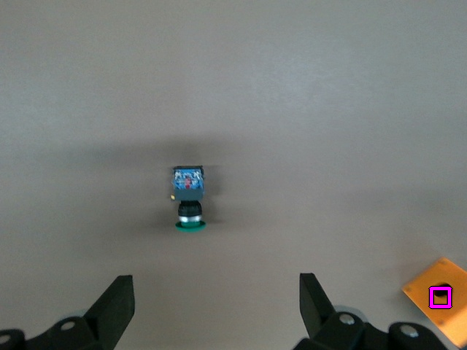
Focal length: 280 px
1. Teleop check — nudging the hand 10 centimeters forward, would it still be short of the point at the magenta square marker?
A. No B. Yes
B. Yes
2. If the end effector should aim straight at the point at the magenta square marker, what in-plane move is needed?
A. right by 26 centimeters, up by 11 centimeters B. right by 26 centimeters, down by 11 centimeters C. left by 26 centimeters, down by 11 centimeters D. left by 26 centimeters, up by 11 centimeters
B. right by 26 centimeters, down by 11 centimeters
